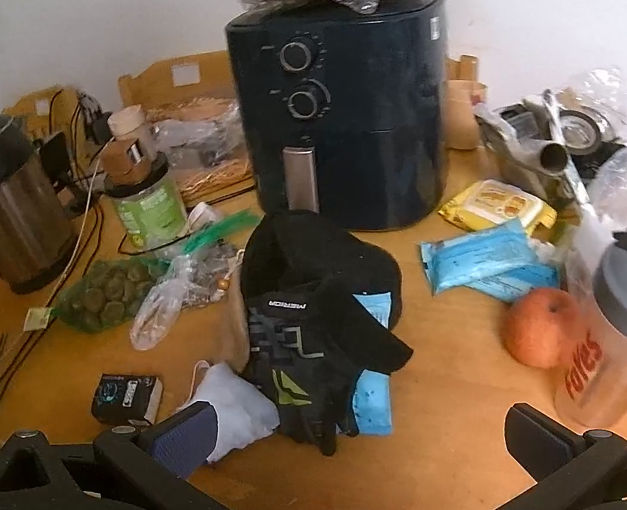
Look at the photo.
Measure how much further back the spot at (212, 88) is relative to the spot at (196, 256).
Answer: Around 14.0 inches.
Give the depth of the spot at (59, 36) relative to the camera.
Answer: Around 36.8 inches.
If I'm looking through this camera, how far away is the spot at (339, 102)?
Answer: Around 16.9 inches.
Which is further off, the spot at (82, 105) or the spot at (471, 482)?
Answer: The spot at (82, 105).
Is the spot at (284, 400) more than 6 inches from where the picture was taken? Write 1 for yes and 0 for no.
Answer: 1
